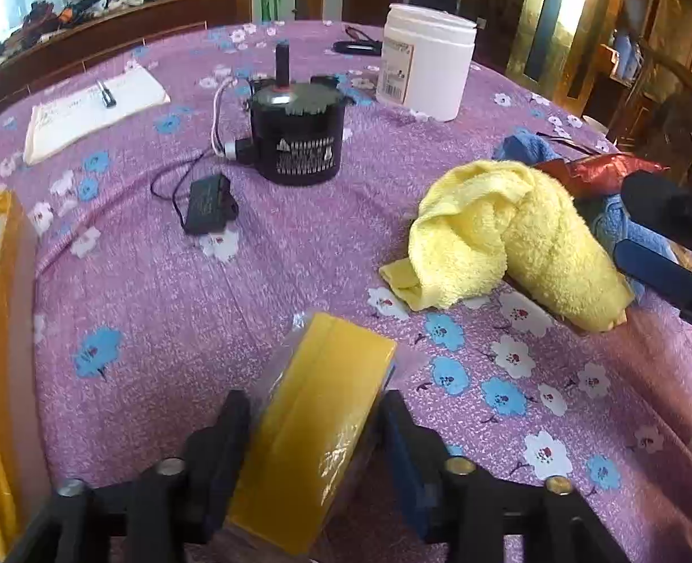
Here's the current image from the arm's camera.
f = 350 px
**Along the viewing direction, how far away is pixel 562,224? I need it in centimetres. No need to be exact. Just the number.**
15

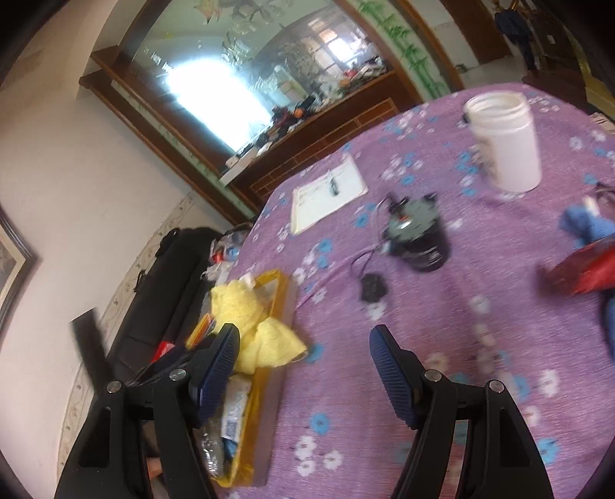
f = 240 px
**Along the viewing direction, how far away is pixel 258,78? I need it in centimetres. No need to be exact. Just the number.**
103

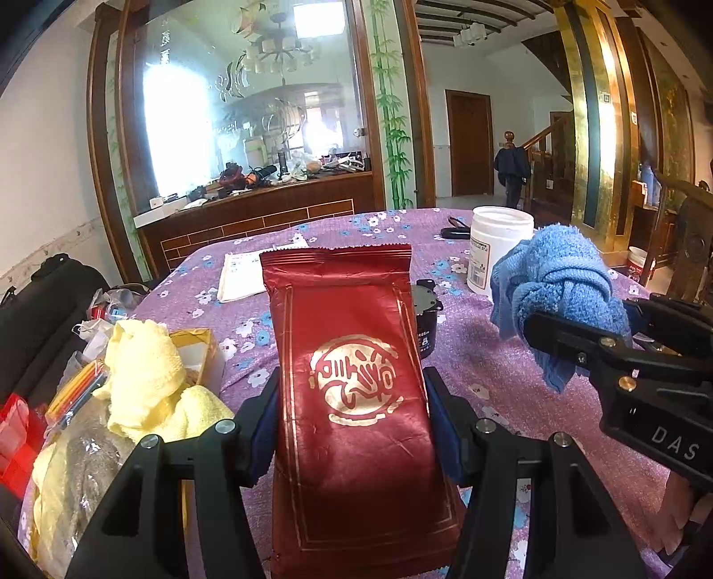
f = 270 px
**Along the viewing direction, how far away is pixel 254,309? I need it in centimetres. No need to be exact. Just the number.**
37

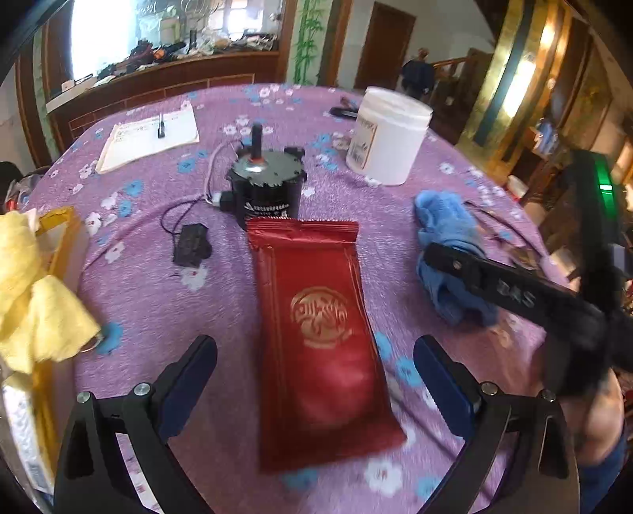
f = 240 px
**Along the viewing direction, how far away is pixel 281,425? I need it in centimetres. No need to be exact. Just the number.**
11

